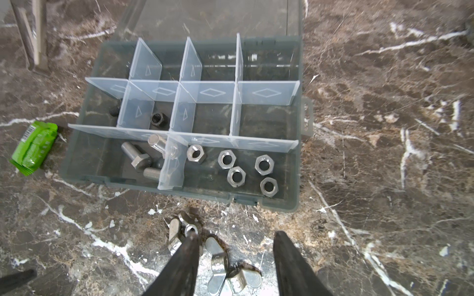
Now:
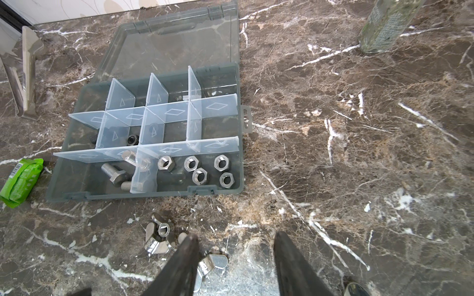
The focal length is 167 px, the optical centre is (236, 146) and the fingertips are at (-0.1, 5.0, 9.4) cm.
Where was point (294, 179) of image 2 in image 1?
[351, 199]
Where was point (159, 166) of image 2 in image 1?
[188, 156]
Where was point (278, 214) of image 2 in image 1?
[326, 237]
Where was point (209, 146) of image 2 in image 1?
[253, 144]
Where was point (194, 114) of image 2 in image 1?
[237, 99]
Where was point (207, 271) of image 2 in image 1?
[240, 290]
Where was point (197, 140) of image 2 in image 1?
[242, 136]
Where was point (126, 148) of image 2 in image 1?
[154, 132]
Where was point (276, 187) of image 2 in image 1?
[328, 205]
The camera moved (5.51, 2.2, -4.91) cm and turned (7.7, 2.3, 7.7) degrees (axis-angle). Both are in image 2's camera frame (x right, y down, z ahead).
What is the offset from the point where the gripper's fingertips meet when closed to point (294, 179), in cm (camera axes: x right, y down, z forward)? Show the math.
Match in image 1: (351, 199)
Lens distortion: small
Corrected for the turn = (351, 199) rotated by (-7.7, -2.3, -7.7) degrees = (354, 207)
Disparity in x = 354 - 294 = 60 px
Pixels from centre = 354 - 236 = 118 px
Depth = (focal length * move right - pixels from centre * move ahead) / disparity = (167 * 5.51 - 118 * (-4.91)) / 60 = (920.17 - (-579.38)) / 60 = 1499.55 / 60 = 25.0 cm
Right of the camera ~ 8.6 cm
Down from the camera ~ 4.6 cm
From the fingertips = (right, down, depth) - fingertips = (8.6, 4.6, 25.0) - (-0.1, 5.0, 9.4) = (8.7, -0.4, 15.6) cm
Between the fingers? no
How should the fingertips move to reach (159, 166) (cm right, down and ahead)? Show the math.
Match in image 1: (188, 156)
Lens distortion: small
Corrected for the turn = (188, 156) rotated by (-7.7, -2.3, -7.7) degrees = (183, 186)
Disparity in x = 183 - 159 = 24 px
Pixels from centre = 183 - 236 = -53 px
Depth = (focal length * move right - pixels from centre * move ahead) / disparity = (167 * 5.51 - (-53) * (-4.91)) / 24 = (920.17 - 260.23) / 24 = 659.94 / 24 = 27.5 cm
Right of the camera ~ -12.8 cm
Down from the camera ~ 3.2 cm
From the fingertips = (right, down, depth) - fingertips = (-12.8, 3.2, 27.5) - (-0.1, 5.0, 9.4) = (-12.7, -1.8, 18.1) cm
Between the fingers? no
